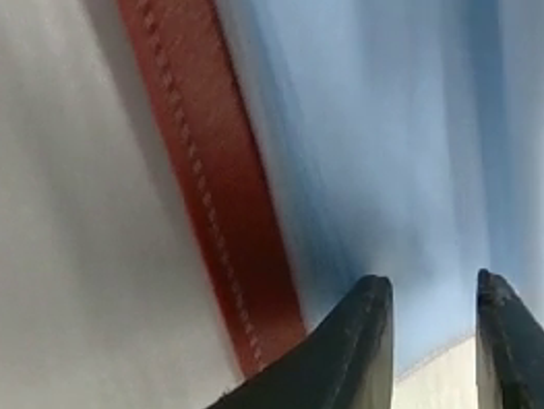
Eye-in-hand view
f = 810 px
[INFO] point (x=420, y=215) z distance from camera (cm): 14.6
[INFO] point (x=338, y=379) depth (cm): 9.5
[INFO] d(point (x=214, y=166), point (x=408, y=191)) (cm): 3.5
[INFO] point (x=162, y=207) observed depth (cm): 13.3
